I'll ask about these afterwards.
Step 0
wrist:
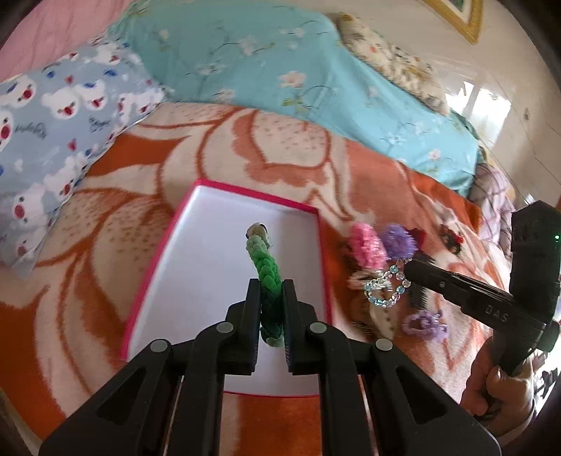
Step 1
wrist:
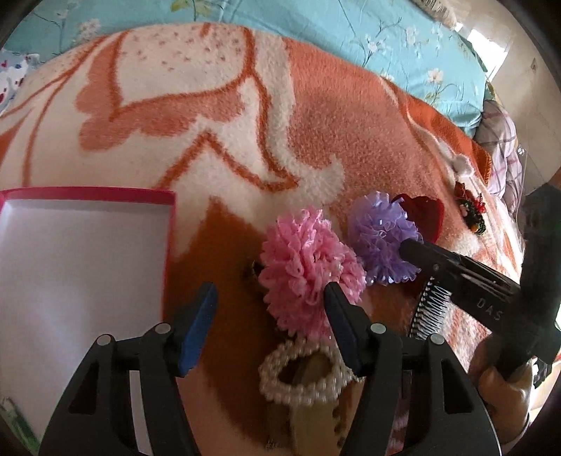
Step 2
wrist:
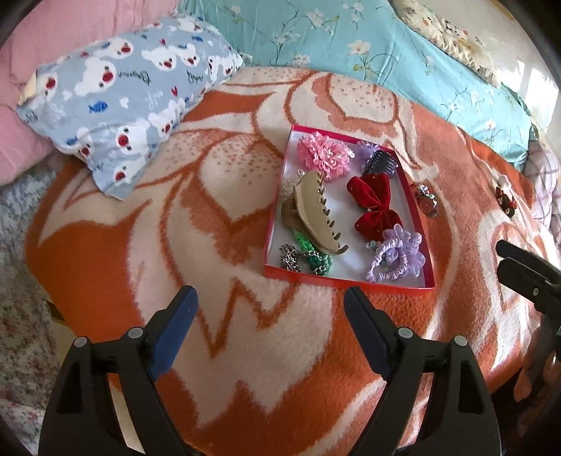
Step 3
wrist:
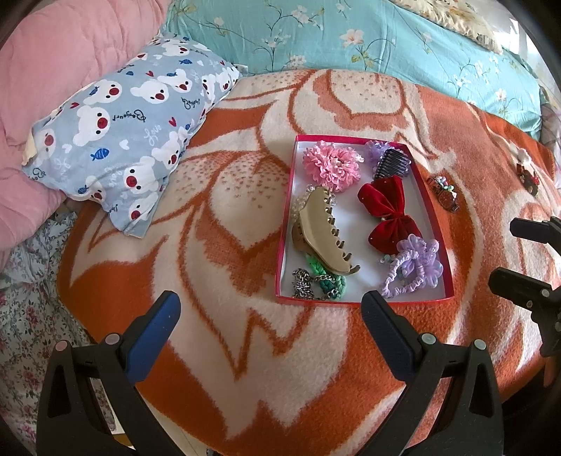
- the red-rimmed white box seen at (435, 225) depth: 23 centimetres.
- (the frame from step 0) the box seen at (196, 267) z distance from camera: 25 centimetres.
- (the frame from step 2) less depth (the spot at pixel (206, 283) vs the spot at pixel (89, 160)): The spot at pixel (206, 283).
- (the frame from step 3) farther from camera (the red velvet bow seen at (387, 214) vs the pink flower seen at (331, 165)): The pink flower.
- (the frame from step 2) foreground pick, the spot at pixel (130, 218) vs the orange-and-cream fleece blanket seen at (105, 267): The orange-and-cream fleece blanket seen at (105, 267).
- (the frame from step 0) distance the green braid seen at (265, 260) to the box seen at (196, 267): 16 centimetres.
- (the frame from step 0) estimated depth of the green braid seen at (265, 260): 13 centimetres.
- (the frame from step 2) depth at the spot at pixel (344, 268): 24 centimetres.
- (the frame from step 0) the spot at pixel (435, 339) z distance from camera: 22 centimetres.
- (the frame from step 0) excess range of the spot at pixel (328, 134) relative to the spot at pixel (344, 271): 18 centimetres.
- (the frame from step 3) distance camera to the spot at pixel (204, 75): 39 centimetres.
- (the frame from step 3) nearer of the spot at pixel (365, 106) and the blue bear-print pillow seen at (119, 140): The blue bear-print pillow seen at (119, 140).
